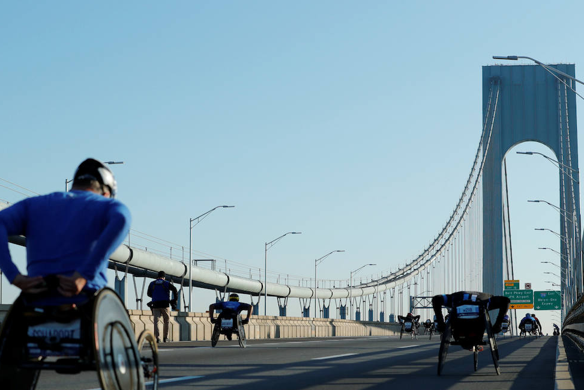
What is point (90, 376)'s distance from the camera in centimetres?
972

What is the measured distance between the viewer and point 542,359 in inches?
626

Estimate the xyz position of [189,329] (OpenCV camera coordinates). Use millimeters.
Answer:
(-3351, 4370, 32534)

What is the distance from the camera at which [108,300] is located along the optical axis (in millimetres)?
4763

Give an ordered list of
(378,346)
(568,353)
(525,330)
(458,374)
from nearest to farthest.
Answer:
1. (458,374)
2. (568,353)
3. (378,346)
4. (525,330)

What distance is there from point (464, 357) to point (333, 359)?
310 centimetres

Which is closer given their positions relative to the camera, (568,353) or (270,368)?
(270,368)

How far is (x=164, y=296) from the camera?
22.4 m

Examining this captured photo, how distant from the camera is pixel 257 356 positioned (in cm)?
1531

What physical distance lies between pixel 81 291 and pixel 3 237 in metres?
0.45

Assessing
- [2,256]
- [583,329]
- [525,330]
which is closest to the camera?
[2,256]

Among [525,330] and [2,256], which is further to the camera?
[525,330]

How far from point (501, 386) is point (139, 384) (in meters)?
5.11

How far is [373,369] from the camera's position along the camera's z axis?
1191cm

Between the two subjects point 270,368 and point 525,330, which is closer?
point 270,368

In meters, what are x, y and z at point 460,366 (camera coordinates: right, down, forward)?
(2.23, 2.27, 13.14)

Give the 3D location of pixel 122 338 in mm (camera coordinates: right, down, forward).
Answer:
(-836, 703, 4907)

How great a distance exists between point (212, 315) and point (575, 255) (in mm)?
30134

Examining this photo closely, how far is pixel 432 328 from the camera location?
35583 mm

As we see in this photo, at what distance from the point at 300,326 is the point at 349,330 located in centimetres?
1546

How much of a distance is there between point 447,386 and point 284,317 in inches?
1605

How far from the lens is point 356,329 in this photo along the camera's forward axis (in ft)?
235

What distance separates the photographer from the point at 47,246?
4.81 m
